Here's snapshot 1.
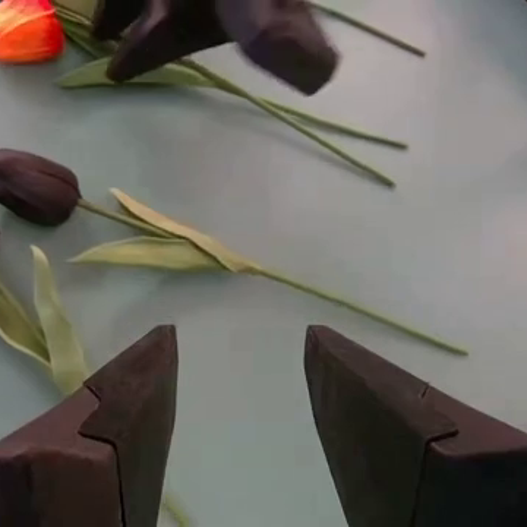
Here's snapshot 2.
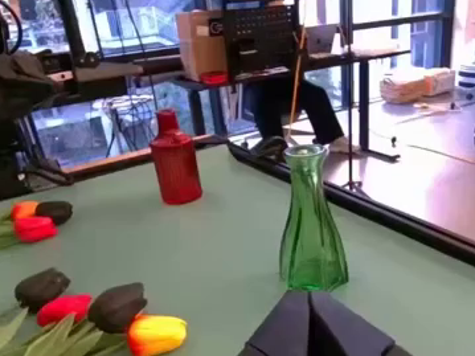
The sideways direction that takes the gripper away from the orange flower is right.
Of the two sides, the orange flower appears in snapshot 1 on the left.
